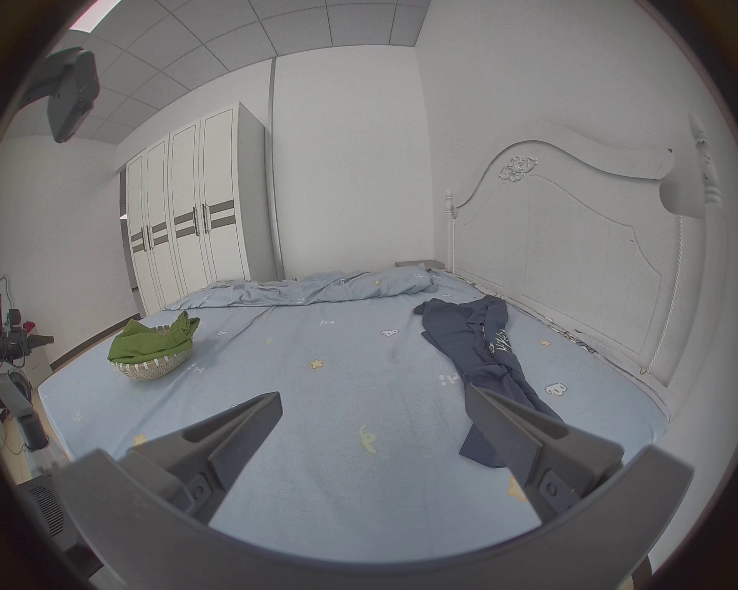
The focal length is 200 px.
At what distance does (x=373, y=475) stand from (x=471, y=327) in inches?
19.17

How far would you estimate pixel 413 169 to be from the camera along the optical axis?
1.685 metres

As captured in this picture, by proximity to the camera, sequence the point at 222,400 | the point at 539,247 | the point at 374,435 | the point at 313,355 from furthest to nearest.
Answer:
1. the point at 539,247
2. the point at 313,355
3. the point at 222,400
4. the point at 374,435

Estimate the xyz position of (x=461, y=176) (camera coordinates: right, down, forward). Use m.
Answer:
(0.604, -0.784, 1.110)

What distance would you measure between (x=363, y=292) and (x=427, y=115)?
6.187ft

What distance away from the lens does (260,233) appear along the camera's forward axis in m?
1.596

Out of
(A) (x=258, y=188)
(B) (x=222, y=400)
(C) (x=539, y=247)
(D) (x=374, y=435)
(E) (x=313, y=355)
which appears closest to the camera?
(D) (x=374, y=435)

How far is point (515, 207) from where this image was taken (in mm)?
651

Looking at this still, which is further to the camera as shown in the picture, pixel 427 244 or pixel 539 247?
pixel 427 244

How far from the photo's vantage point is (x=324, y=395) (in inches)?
14.21

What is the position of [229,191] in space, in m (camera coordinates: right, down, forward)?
(-1.070, -0.804, 1.238)

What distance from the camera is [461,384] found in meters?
0.354

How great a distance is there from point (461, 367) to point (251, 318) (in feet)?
2.572

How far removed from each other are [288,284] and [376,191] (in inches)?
47.99

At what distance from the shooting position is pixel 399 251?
75.06 inches

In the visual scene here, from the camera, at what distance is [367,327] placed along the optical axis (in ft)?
2.108

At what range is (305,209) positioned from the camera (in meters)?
1.772

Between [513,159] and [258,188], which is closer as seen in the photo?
[513,159]

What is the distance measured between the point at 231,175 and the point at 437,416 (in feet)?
6.104

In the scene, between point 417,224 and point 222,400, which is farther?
point 417,224

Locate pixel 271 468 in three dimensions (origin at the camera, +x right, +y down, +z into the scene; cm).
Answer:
(-13.6, 24.2, 20.9)

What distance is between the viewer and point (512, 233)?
0.697 metres

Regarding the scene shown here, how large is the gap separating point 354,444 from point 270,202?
2.077 meters
